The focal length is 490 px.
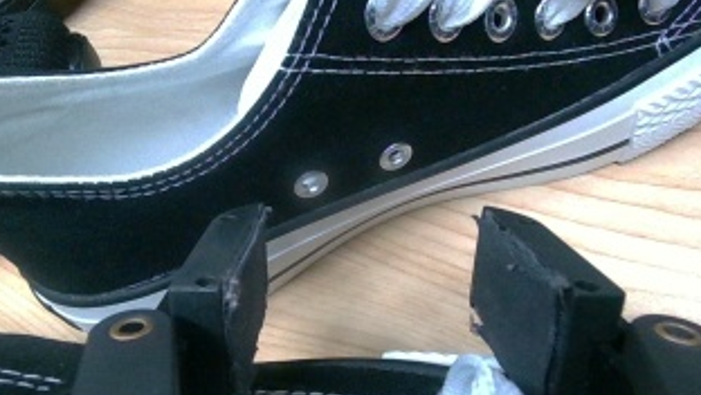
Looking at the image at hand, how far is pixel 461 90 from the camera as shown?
12.0 centimetres

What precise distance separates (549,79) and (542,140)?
17 millimetres

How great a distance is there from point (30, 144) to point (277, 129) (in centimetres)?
7.2

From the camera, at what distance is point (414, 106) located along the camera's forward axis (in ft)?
0.38

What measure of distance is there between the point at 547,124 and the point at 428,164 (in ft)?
0.12

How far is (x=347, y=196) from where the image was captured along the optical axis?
0.12 m

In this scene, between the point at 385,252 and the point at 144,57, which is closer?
the point at 385,252

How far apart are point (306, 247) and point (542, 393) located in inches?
2.99

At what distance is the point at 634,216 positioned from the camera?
0.481 ft

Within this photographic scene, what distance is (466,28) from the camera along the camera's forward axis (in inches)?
4.49

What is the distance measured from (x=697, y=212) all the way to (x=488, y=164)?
0.202ft

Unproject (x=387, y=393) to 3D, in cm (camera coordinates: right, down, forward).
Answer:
(0.6, 3.3, 8.0)

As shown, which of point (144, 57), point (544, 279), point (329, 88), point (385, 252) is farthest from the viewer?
point (144, 57)

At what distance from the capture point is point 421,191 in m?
0.14

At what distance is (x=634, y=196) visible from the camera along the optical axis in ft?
0.49

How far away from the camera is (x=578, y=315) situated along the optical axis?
7.1cm

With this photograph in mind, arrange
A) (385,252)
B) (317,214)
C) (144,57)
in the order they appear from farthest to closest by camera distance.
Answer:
(144,57)
(385,252)
(317,214)

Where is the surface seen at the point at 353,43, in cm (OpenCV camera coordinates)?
(0.1, -3.1, 10.1)

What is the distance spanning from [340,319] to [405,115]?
62 millimetres

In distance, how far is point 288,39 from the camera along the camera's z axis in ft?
0.32

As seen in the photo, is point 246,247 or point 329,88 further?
point 329,88

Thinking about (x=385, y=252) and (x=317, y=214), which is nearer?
(x=317, y=214)

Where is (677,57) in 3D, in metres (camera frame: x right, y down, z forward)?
(0.088, -0.038, 0.139)
